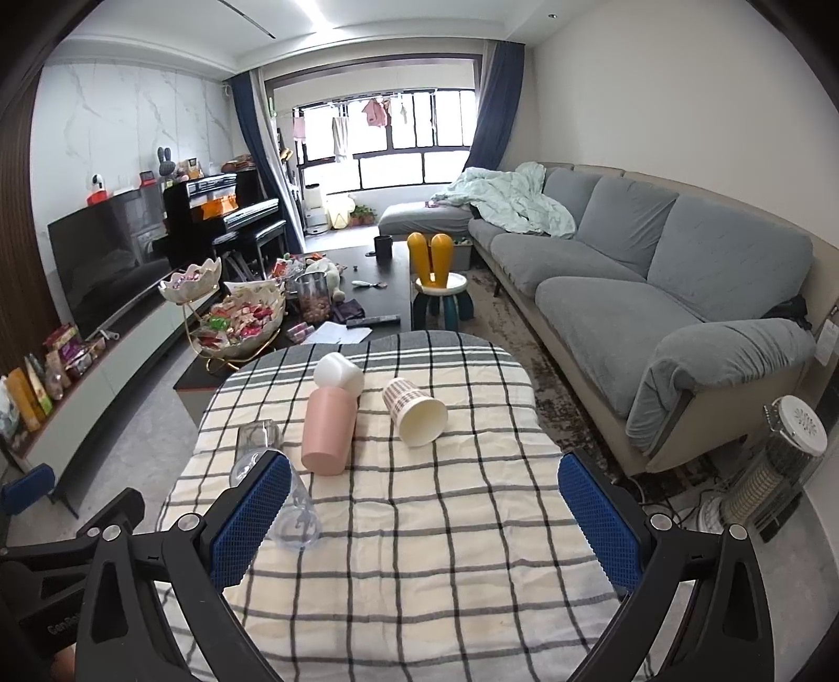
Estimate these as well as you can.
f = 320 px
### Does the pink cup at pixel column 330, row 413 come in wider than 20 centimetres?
no

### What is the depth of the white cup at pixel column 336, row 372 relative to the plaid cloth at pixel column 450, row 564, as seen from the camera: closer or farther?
farther

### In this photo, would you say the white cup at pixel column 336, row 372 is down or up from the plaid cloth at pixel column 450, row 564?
up

